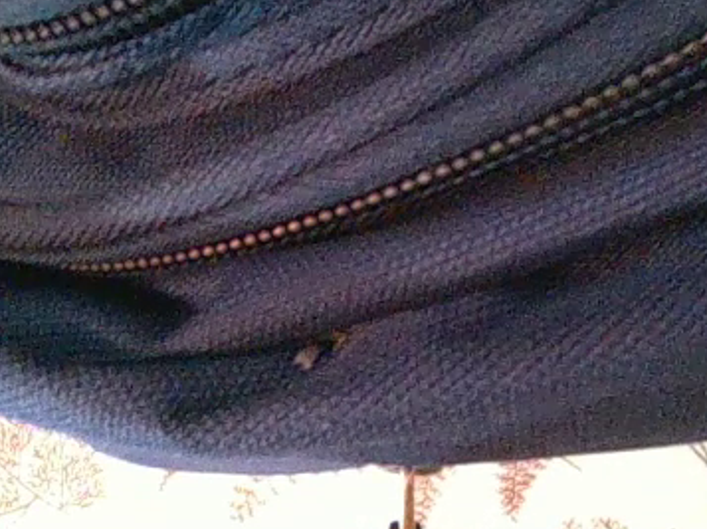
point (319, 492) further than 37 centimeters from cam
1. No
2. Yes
1. No
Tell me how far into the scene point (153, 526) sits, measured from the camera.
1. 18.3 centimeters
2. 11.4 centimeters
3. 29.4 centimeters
1. 18.3 centimeters
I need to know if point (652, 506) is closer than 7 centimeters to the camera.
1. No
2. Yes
1. No
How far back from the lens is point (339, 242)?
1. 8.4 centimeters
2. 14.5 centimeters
1. 8.4 centimeters
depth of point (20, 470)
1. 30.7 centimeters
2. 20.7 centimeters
2. 20.7 centimeters
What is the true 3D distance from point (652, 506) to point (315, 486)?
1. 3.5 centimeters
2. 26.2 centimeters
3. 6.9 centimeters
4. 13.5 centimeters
3. 6.9 centimeters
